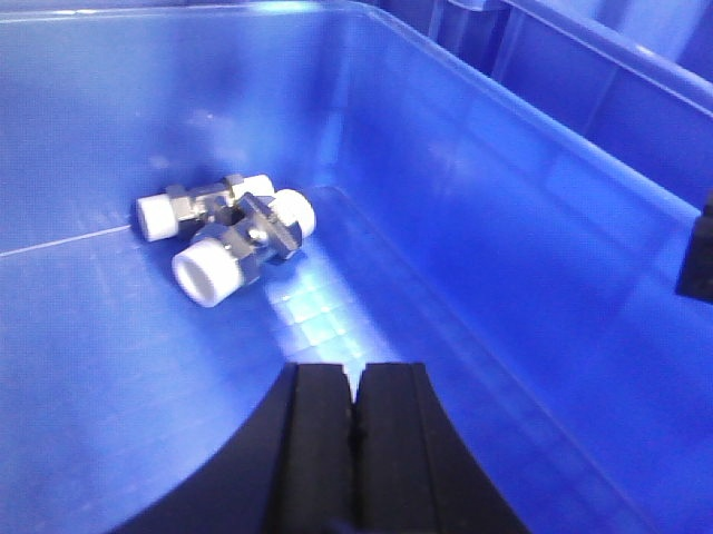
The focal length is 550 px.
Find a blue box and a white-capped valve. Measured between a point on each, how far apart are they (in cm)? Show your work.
Blue box: pixel (486, 249), depth ≈ 34.4 cm
White-capped valve: pixel (224, 258), depth ≈ 32.7 cm
Gap across the image ≈ 16.1 cm
Depth gap = 34.4 - 32.7 = 1.7 cm
Distance = √(gap across the image² + depth gap²) = √(16.1² + 1.7²) = 16.2 cm
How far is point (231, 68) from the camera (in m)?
0.367
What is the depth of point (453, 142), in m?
0.351
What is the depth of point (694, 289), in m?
0.175
